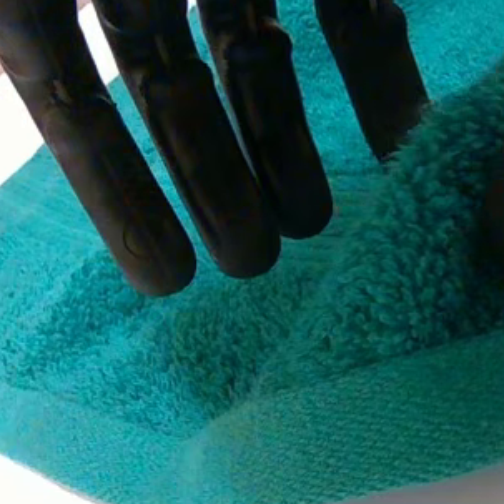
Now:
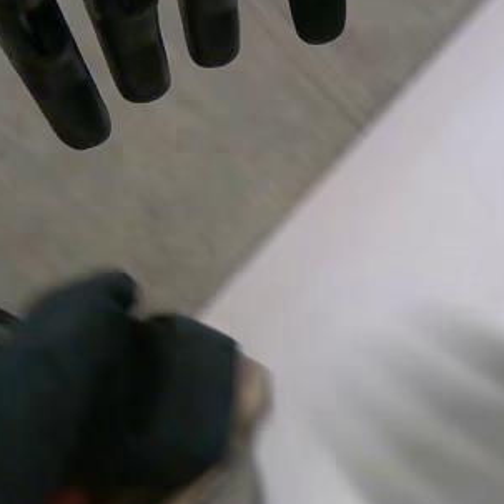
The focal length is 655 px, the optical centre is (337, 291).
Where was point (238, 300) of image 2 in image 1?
out of view
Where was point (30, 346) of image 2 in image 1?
out of view
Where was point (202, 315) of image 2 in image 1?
out of view
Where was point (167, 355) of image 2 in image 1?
out of view
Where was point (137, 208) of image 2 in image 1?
out of view
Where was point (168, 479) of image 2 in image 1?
out of view
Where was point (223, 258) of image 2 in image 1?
out of view
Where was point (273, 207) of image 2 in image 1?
out of view
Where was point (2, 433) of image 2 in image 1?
out of view
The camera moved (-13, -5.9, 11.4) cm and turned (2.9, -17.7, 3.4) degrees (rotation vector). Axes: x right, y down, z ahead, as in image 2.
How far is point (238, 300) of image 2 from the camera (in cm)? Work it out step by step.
In image 1: out of view, so can't triangulate
Depth by eye ≈ 58.5 cm
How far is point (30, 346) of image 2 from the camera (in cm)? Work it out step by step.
In image 1: out of view, so can't triangulate
Depth by eye ≈ 26.3 cm
